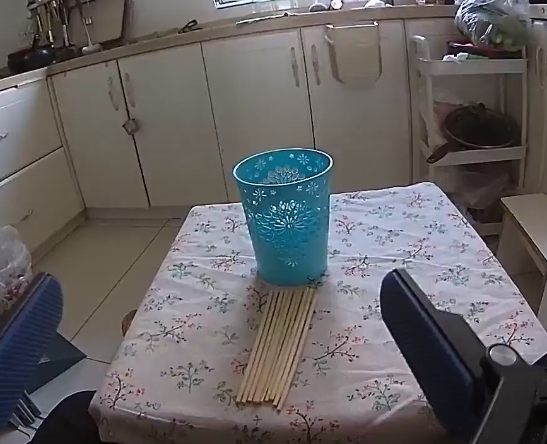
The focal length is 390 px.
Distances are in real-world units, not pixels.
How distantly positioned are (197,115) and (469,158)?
38.92 inches

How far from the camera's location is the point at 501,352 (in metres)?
0.078

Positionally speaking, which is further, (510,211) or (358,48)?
(358,48)

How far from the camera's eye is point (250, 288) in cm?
53.6

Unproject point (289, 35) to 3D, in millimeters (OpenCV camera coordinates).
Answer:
(68, -635, 1229)

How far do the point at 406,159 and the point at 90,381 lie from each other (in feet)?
4.162

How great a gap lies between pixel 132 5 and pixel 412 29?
141.9cm

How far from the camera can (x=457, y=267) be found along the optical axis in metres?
0.498

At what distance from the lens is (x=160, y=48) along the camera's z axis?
1309 millimetres

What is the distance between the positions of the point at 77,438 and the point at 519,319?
1.675 ft

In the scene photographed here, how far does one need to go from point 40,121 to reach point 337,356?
1555 millimetres

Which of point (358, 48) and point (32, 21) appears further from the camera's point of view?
point (32, 21)

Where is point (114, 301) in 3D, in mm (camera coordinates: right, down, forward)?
(-517, 278, 1199)

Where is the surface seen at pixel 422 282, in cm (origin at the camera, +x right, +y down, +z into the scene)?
(20.0, 8.4, 49.1)

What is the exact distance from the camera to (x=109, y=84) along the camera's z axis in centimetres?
139.8

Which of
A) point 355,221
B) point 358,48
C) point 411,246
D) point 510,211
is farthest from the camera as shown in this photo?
point 358,48

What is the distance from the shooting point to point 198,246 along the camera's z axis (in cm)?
64.4

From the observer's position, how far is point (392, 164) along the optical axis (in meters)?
1.397

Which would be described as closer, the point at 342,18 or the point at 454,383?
the point at 454,383

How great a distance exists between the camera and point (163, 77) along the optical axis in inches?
53.59

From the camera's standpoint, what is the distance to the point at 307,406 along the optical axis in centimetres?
34.7

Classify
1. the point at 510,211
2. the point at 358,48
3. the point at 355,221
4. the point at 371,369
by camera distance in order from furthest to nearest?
the point at 358,48 → the point at 510,211 → the point at 355,221 → the point at 371,369

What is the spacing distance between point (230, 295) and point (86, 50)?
159.5 cm
